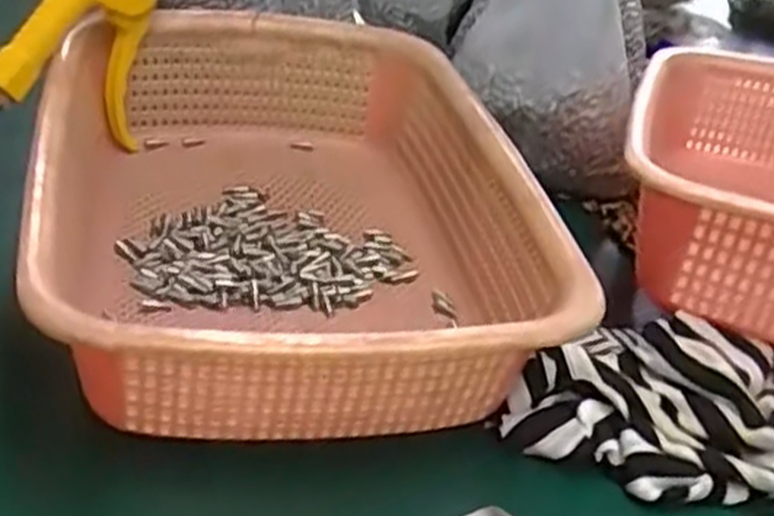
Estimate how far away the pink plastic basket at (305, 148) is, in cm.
43.0
